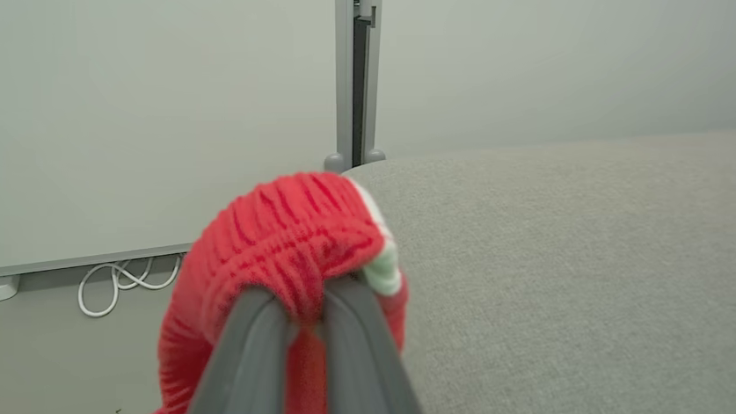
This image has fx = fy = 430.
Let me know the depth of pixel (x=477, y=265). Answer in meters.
0.353

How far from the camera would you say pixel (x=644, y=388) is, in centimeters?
26.2

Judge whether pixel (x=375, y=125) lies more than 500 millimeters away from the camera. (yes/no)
yes

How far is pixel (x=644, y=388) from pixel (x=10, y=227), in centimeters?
92.3

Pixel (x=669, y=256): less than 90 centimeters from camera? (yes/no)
yes

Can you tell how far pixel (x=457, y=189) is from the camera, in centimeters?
45.8

